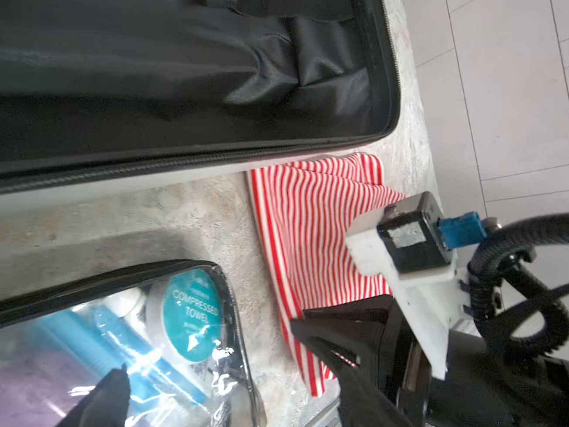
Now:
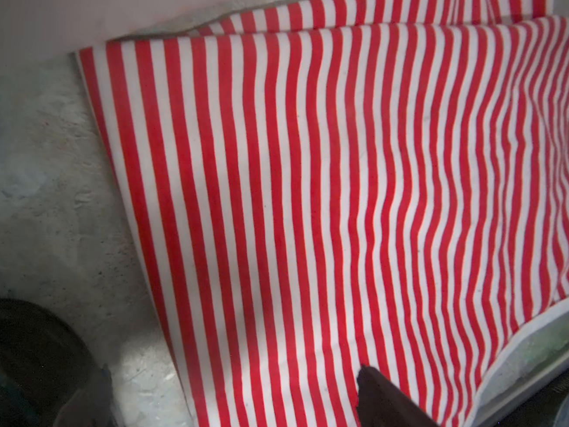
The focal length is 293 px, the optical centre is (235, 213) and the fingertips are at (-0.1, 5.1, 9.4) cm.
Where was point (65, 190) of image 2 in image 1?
[212, 218]
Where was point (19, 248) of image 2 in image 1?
[192, 240]
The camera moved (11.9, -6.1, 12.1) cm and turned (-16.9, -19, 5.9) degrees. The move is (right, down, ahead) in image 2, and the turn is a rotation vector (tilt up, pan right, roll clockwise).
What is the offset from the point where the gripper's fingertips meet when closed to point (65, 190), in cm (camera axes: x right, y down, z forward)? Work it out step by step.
In image 1: (212, 218)
Lens distortion: small
Corrected for the turn = (212, 218) rotated by (16.9, 19, -5.9) degrees = (308, 125)
Parallax in x = 308 − 65 = 243 px
Pixels from centre = 308 − 235 = 73 px
Depth = (focal length × move right − pixels from centre × move ahead) ÷ parallax = (293 × 11.9 − 73 × 12.1) ÷ 243 = (3486.7 − 883.3) ÷ 243 = 2603.4 ÷ 243 = 10.7 cm
Right of the camera = (x − centre x) × depth ÷ focal length = (65 − 235) × 10.7 ÷ 293 = -6.2 cm
Down from the camera = (y − centre y) × depth ÷ focal length = (190 − 213) × 10.7 ÷ 293 = -0.8 cm
Offset = (right, down, depth) − fingertips = (-6.2, -0.8, 10.7) − (-0.1, 5.1, 9.4) = (-6.1, -5.9, 1.3) cm
Would the fingertips close on that exact spot? no
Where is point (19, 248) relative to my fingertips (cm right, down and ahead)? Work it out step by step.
In image 1: (192, 240)
Lens distortion: small
Corrected for the turn = (192, 240) rotated by (16.9, 19, -5.9) degrees = (289, 151)
Parallax in x = 289 − 19 = 270 px
Pixels from centre = 289 − 235 = 54 px
Depth = (focal length × move right − pixels from centre × move ahead) ÷ parallax = (293 × 11.9 − 54 × 12.1) ÷ 270 = (3486.7 − 653.4) ÷ 270 = 2833.3 ÷ 270 = 10.5 cm
Right of the camera = (x − centre x) × depth ÷ focal length = (19 − 235) × 10.5 ÷ 293 = -7.7 cm
Down from the camera = (y − centre y) × depth ÷ focal length = (248 − 213) × 10.5 ÷ 293 = 1.3 cm
Offset = (right, down, depth) − fingertips = (-7.7, 1.3, 10.5) − (-0.1, 5.1, 9.4) = (-7.6, -3.8, 1.1) cm
Would the fingertips close on that exact spot? no
